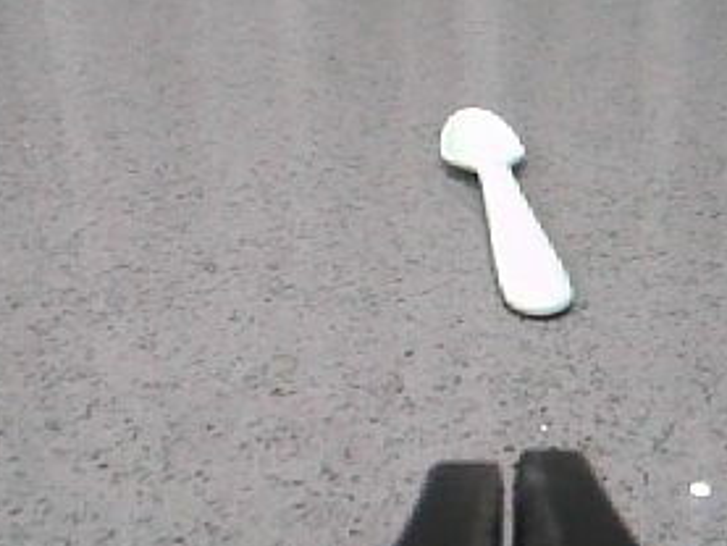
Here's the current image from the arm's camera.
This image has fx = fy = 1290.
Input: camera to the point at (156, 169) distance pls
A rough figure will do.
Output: 52 centimetres or so.
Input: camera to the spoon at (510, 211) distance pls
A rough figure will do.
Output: 45 centimetres or so.
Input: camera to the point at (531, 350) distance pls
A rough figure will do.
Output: 38 centimetres or so.
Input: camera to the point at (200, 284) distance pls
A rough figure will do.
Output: 43 centimetres or so.
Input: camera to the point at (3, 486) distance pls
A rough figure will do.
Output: 33 centimetres or so.
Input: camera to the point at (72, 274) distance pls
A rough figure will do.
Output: 44 centimetres or so.
